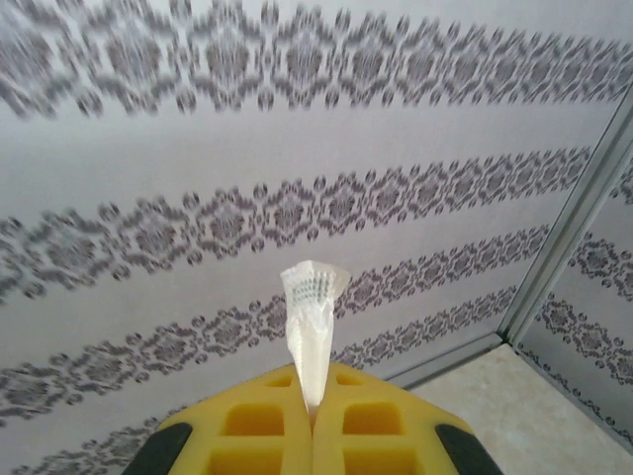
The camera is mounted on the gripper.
Operator: Checking: how far is pixel [94, 324] from my camera right now? Use a full sentence.
Robot: The distance between the lens and pixel [94, 324] is 32.7cm.
Operator: From the camera's point of view, is pixel [188, 84] or pixel [150, 349] farther away? Use a full sentence.
Robot: Of pixel [150, 349] and pixel [188, 84], the one farther from the camera is pixel [150, 349].
Operator: Please tell me the depth of pixel [92, 395] as seen from the camera. Use a full sentence.
Robot: From the viewpoint of this photo, pixel [92, 395] is 36.7cm away.
Operator: dist pixel [394, 418] to pixel [150, 349]? Use a full sentence.
Robot: The straight-line distance between pixel [394, 418] and pixel [150, 349] is 35.3cm.
Operator: Determine the distance from pixel [266, 433] to pixel [92, 395]. Use a full sentence.
Robot: A straight line from pixel [266, 433] to pixel [92, 395] would be 37.0cm long.
